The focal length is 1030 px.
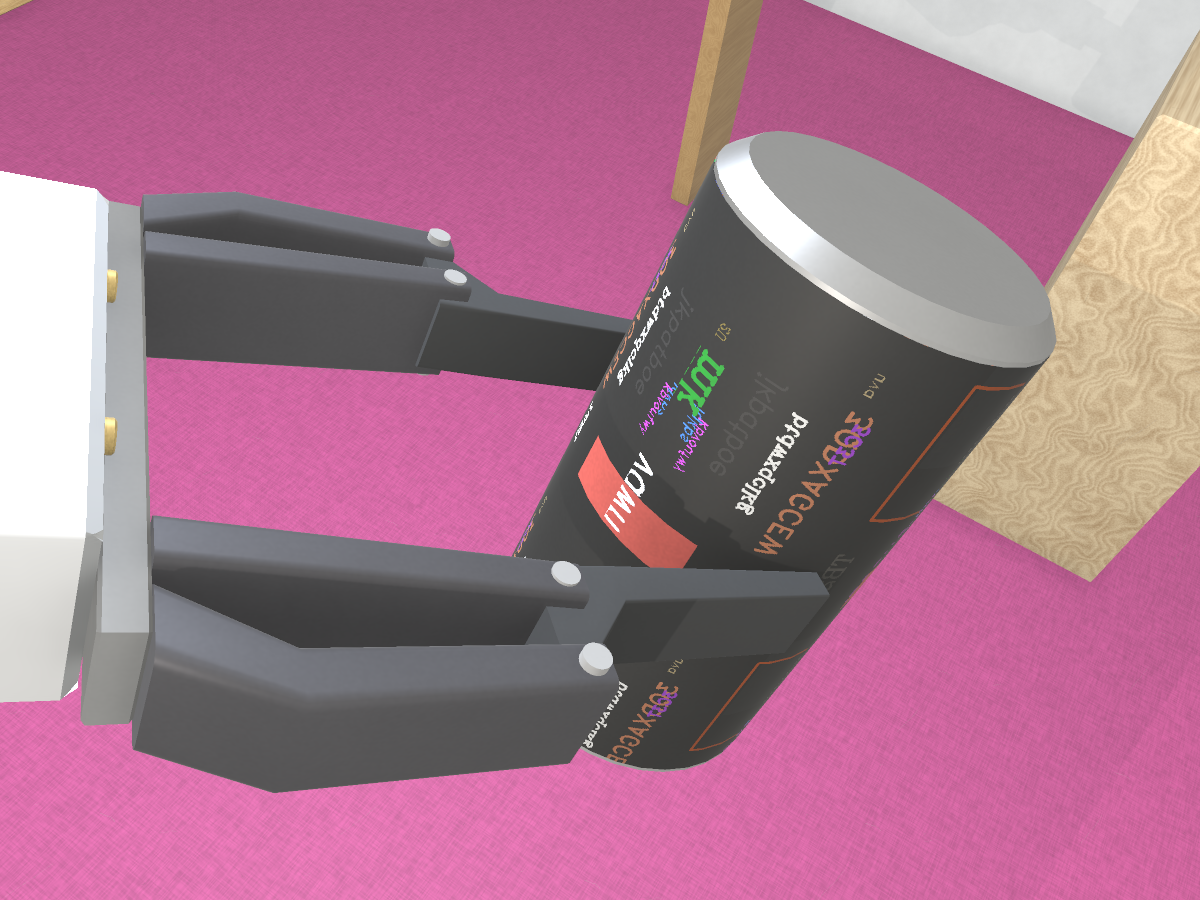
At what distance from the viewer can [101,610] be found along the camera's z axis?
0.390 ft

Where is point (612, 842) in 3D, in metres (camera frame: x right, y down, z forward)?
(0.015, 0.460, 1.206)

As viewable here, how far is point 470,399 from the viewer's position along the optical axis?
5.237ft

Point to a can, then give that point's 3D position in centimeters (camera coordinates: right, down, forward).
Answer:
[785,407], at (2.9, -0.7, 16.3)

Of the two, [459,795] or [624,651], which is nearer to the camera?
[624,651]

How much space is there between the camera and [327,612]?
13.9cm

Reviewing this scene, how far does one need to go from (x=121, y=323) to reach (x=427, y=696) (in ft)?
0.254

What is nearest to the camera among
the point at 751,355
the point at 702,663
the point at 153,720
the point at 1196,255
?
the point at 153,720

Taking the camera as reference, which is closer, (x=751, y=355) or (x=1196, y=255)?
(x=751, y=355)

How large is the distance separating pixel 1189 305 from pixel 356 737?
1.254 metres

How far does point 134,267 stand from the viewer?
16.8 cm

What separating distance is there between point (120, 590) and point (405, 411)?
1468 mm

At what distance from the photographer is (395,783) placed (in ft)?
4.009

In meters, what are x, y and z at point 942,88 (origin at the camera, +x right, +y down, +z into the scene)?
(0.761, -0.803, 2.288)

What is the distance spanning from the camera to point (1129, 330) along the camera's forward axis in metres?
1.214

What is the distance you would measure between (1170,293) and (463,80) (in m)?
1.451

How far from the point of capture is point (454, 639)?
0.150 metres

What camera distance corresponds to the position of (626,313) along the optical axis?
5.736 feet
